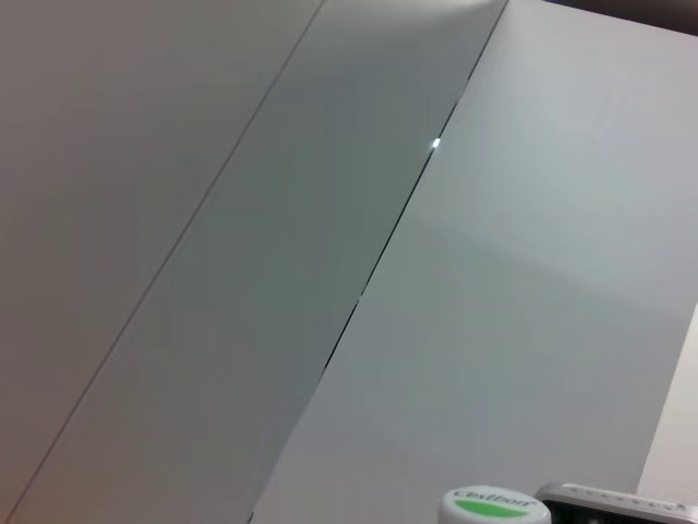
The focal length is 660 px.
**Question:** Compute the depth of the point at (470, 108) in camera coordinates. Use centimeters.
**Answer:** 102.1 cm or so.

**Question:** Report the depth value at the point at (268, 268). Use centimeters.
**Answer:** The depth is 67.2 cm.

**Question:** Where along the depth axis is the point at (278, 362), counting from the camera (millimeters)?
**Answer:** 760 mm.

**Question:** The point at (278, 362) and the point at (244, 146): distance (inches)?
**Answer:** Roughly 11.2 in.

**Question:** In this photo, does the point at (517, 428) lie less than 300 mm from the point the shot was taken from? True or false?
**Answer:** False

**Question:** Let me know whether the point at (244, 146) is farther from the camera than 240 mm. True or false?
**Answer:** True

